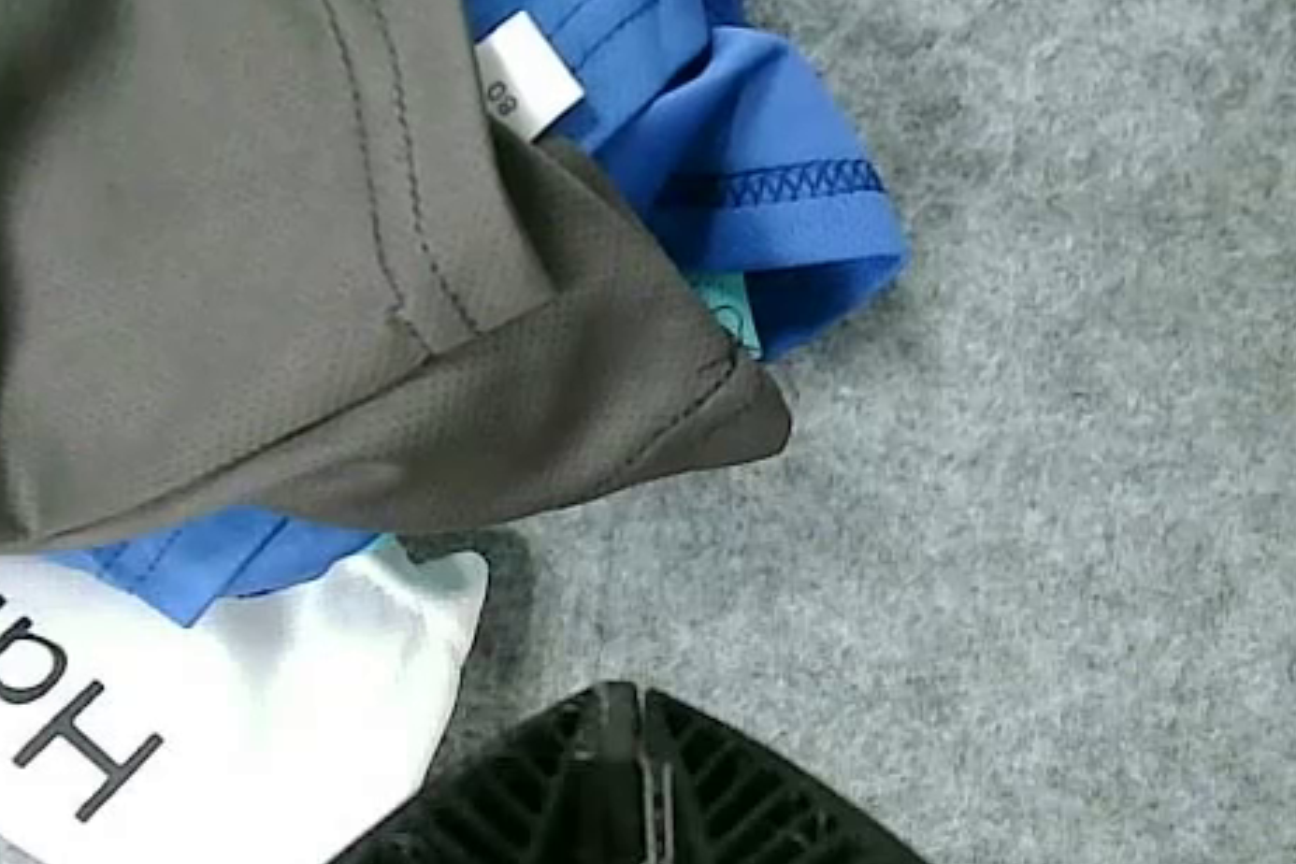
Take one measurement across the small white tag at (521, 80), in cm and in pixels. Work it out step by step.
Physical size ≈ 1.3 cm
Endpoints: (489, 36), (552, 122)
Size in the image = √((552 - 489)² + (122 - 36)²) = 107 px
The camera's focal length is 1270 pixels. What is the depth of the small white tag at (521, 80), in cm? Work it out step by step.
Depth = focal length × physical size / size in the image = 1270 × 1.3 / 107 = 15.4 cm
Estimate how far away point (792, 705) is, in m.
0.263
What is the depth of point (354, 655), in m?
0.233
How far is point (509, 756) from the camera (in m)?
0.120
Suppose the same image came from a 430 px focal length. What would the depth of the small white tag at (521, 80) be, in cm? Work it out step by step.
Depth = focal length × physical size / size in the image = 430 × 1.3 / 107 = 5.2 cm
